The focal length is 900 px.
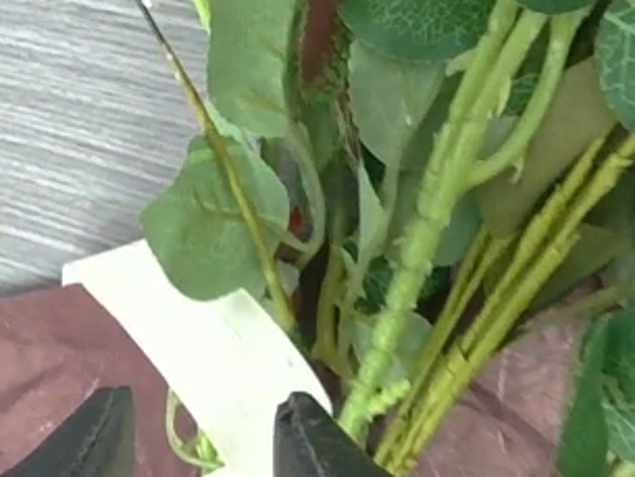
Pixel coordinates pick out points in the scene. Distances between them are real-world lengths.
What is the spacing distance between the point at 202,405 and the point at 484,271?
59mm

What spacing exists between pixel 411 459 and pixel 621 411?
0.04 metres

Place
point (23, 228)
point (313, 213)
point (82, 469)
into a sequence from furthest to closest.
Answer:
point (23, 228), point (313, 213), point (82, 469)

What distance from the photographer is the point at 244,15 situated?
164mm

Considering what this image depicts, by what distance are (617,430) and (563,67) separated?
0.222ft

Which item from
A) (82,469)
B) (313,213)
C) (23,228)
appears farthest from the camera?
(23,228)

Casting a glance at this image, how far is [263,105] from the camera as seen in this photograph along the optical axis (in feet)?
0.56

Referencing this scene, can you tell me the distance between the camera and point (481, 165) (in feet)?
0.54

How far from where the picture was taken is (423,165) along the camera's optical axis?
0.553 feet

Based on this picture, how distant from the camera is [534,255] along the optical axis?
0.17 metres

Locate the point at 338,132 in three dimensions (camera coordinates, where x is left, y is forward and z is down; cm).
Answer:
(-0.3, 17.5, -2.0)

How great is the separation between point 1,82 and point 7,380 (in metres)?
0.09

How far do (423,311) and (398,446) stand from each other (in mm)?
30

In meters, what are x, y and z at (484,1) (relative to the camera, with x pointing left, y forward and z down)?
(-0.027, 0.154, -0.039)

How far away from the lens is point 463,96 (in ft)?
0.52

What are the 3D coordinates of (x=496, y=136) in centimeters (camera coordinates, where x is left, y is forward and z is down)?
(-3.1, 16.3, -1.7)

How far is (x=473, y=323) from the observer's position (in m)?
0.18

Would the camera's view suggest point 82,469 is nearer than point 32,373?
Yes

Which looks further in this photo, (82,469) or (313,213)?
(313,213)

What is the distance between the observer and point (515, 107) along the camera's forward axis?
0.527ft

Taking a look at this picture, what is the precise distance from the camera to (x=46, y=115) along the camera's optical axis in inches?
9.66

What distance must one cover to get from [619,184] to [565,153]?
0.044 feet

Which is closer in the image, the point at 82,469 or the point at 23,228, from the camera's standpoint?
the point at 82,469
